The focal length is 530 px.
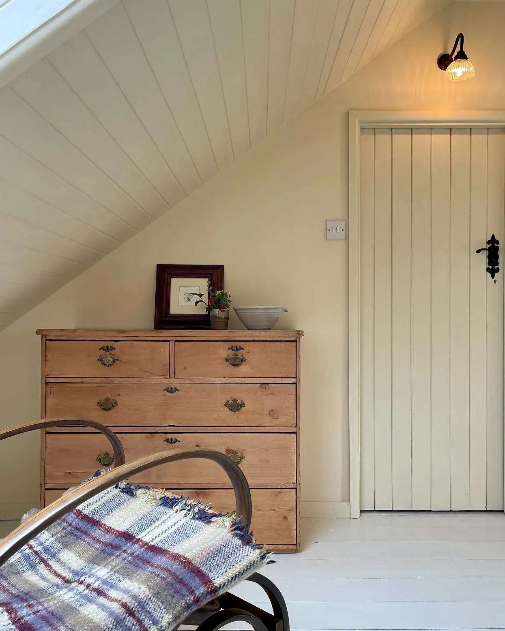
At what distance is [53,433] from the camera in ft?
7.26

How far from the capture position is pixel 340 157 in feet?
8.74

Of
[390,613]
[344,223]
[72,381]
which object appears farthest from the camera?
[344,223]

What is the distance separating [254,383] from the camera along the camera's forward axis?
7.37 feet

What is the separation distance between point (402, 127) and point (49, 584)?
249cm

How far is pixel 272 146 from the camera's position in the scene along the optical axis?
2.66 m

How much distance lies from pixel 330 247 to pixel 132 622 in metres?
1.99

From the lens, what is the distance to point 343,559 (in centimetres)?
216

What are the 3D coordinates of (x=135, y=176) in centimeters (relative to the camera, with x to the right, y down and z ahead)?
(-42, -50, 190)

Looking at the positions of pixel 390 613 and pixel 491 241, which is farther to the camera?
pixel 491 241

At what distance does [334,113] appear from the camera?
266cm

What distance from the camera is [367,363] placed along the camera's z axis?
107 inches

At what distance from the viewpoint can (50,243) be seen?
1.92 metres

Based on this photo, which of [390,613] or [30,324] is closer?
[390,613]

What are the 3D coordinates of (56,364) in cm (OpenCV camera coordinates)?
(-82, 21, 223)

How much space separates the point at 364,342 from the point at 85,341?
1.36 m

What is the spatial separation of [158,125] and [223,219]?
1.04 meters

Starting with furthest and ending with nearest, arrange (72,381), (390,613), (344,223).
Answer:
(344,223) > (72,381) > (390,613)

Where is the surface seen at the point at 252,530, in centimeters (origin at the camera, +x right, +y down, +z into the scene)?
(0, 92, 226)

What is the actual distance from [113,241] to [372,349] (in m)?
1.39

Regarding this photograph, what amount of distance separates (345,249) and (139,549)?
182 cm

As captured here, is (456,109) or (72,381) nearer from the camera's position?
(72,381)

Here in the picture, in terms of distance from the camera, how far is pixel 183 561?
3.81 ft
